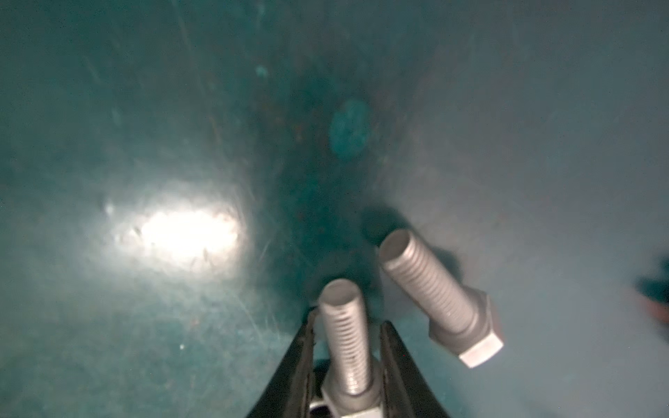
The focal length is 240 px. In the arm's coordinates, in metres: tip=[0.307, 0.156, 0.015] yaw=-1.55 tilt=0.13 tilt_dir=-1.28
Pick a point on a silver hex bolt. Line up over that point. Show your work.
Silver hex bolt: at (344, 336)
Going straight down, the gripper lands at: (342, 336)
Gap right in the picture ≈ 0.000 m
Gap up in the picture ≈ 0.011 m
Picture right, in the arm's axes = (cos(yaw), sin(yaw)) = (cos(-1.55), sin(-1.55)) = (0.021, -1.000)
Picture up, in the arm's axes = (-sin(yaw), cos(yaw)) = (1.000, 0.021)
Move = gap right × picture right + gap up × picture up = 0.000 × (0.021, -1.000) + 0.011 × (1.000, 0.021) = (0.011, 0.000) m
New position = tip + move = (0.307, 0.156) + (0.011, 0.000) = (0.318, 0.156) m
Distance to move = √(0.011² + 0.000²) = 0.011 m
Lined up before moving (within 0.02 m)? 0.011 < 0.02, so yes
